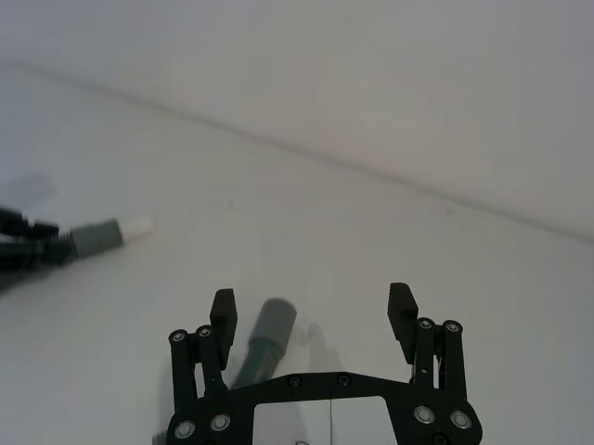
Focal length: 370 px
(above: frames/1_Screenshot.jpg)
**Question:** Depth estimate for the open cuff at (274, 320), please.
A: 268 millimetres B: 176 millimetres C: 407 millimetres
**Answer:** A

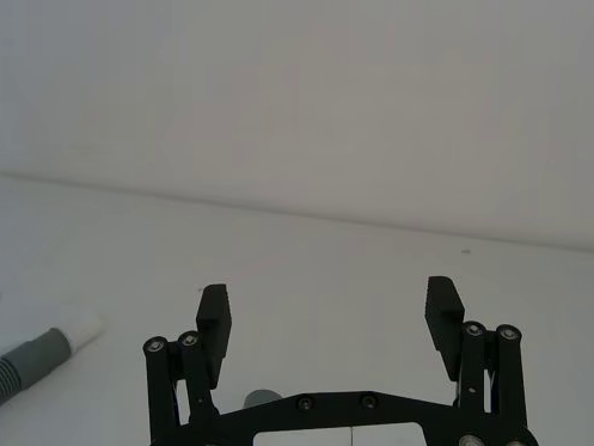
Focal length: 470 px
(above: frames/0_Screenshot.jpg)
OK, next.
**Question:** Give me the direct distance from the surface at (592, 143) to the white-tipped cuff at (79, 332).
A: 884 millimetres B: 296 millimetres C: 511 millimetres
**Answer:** C

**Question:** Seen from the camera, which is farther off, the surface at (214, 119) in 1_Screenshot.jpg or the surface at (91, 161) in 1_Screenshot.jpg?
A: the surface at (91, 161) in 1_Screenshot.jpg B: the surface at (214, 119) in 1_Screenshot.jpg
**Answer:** B

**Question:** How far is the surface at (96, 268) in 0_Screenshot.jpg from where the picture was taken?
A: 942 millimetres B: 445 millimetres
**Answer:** B

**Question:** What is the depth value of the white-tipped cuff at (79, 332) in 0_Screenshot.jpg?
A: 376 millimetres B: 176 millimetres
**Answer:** A

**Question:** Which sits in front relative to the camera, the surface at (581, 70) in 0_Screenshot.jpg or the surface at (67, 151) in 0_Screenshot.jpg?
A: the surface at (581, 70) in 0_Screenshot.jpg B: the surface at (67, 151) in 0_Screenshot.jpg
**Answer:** A

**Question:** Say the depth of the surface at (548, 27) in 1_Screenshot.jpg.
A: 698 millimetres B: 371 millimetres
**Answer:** B

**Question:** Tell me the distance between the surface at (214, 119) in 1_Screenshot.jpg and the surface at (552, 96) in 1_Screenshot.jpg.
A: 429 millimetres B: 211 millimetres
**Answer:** A

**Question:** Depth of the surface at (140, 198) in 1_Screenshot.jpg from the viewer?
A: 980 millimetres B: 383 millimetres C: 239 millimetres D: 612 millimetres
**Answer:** B

